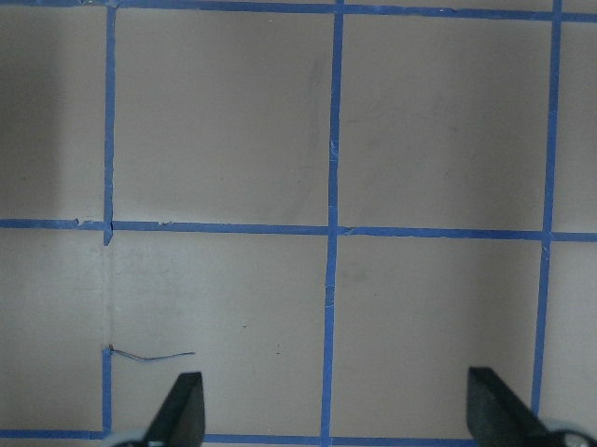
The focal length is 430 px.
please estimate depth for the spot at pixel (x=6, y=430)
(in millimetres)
around 488 millimetres
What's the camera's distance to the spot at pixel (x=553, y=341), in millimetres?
around 489 millimetres
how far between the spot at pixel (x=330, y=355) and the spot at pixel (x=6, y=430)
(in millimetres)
around 379 millimetres
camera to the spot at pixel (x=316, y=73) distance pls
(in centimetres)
around 47.0 centimetres
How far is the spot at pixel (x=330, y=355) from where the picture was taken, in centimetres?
around 48.7 centimetres
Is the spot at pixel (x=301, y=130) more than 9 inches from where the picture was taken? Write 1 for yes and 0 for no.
1
